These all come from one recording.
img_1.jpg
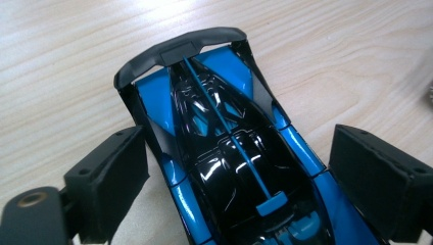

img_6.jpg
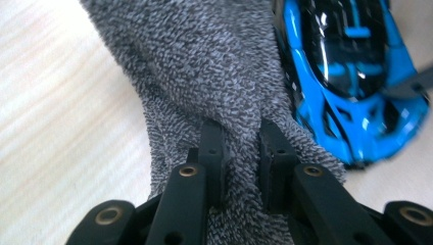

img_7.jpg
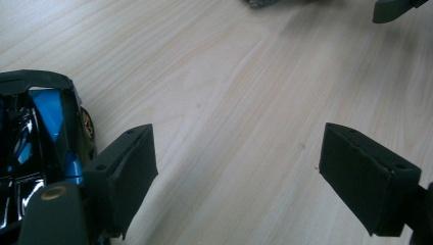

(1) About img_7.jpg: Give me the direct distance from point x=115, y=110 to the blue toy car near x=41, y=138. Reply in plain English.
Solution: Straight-line distance, point x=115, y=110 to the blue toy car near x=41, y=138: 5.0 cm.
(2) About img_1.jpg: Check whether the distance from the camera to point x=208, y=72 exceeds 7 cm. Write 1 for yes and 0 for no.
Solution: 1
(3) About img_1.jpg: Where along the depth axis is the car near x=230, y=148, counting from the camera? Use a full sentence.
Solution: The image puts the car near x=230, y=148 at a depth of 8.2 cm.
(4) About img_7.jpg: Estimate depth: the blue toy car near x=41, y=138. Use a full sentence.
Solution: Seen from the camera, the blue toy car near x=41, y=138 lies at a depth of 11.5 cm.
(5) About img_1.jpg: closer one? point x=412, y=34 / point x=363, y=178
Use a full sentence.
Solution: Comparing point x=412, y=34 and point x=363, y=178, the smaller distance from the camera belongs to point x=363, y=178.
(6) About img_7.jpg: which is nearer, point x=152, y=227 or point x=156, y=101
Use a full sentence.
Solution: When point x=152, y=227 and point x=156, y=101 are compared by distance to the camera, the closer is point x=152, y=227.
